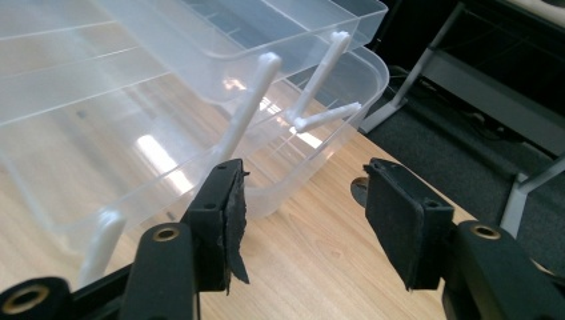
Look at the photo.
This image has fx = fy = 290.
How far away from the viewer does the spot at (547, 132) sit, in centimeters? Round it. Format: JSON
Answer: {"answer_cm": 125}
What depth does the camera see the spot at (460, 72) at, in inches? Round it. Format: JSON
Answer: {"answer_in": 53}
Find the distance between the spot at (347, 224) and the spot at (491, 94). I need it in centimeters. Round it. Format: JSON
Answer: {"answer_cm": 139}
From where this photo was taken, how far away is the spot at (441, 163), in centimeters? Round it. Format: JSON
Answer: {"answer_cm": 145}
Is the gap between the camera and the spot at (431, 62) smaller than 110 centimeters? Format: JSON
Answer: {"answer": false}
